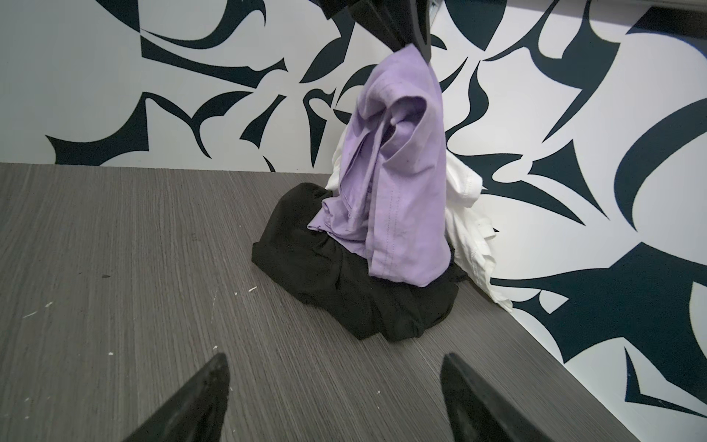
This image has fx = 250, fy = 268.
I need to line up with the lavender cloth at 384,217. How far sideways (cm)? A rough figure will do.
right 5 cm
Does the end effector need a leftward or rightward shift to align with the white cloth at 470,229?
right
Lateral offset direction of the black cloth at 322,273 relative to the TCP: left or right?
left
